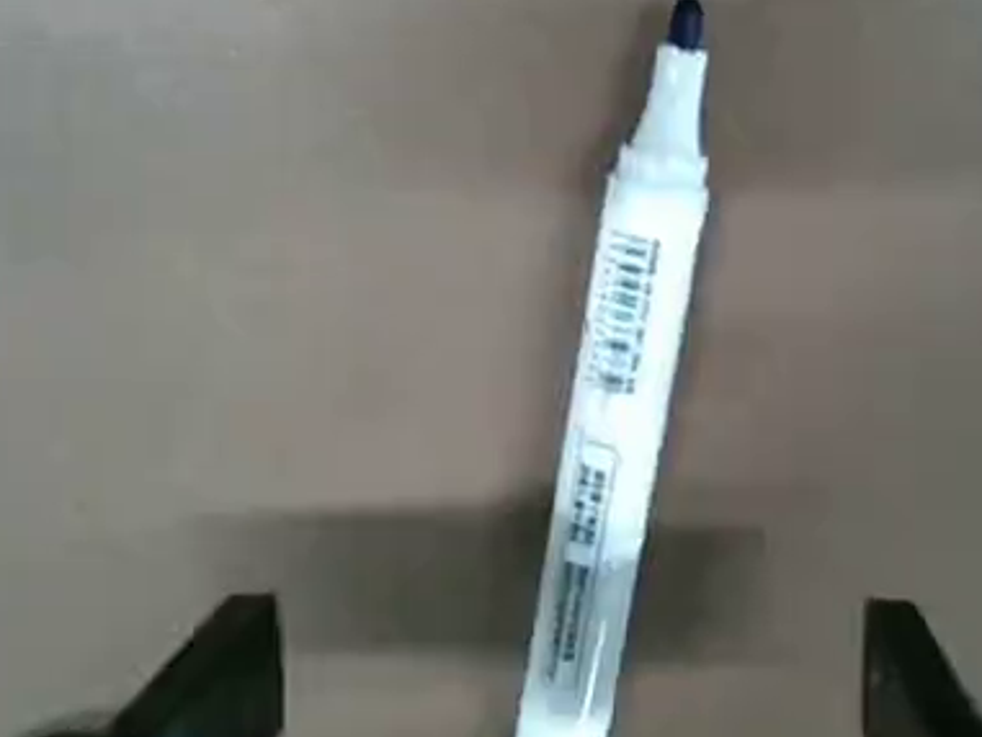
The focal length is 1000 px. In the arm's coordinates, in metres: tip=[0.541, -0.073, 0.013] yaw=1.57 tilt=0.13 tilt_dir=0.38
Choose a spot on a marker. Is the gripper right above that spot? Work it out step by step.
Marker: at (653, 222)
Going straight down, the gripper lands at: (578, 601)
Offset right in the image ≈ 0.012 m
Offset up in the image ≈ 0.061 m
Image right, in the arm's axes = (cos(yaw), sin(yaw)) = (cos(1.57), sin(1.57)) = (0.001, 1.000)
Image up, in the arm's axes = (-sin(yaw), cos(yaw)) = (-1.000, 0.001)
Move = offset right × image right + offset up × image up = 0.012 × (0.001, 1.000) + 0.061 × (-1.000, 0.001) = (-0.061, 0.012) m
Goal = tip + move = (0.541, -0.073) + (-0.061, 0.012) = (0.480, -0.061) m
Length of the move = √((-0.061)² + 0.012²) = 0.062 m
Lined up (within 0.02 m)? 0.062 ≥ 0.02, so no
